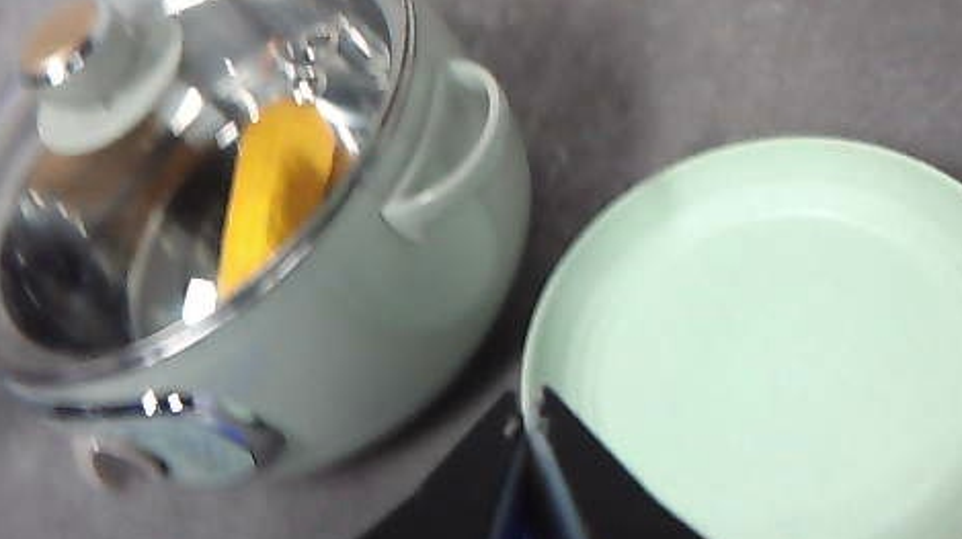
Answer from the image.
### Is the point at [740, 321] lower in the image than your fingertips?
no

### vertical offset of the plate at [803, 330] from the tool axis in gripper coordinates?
10.0 cm down

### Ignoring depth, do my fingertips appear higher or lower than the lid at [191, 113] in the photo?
lower

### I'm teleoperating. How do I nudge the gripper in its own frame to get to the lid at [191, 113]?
17.4 cm left, 4.3 cm down and 35.6 cm forward

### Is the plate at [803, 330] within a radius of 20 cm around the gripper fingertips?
no

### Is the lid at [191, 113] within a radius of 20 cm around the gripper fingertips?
no

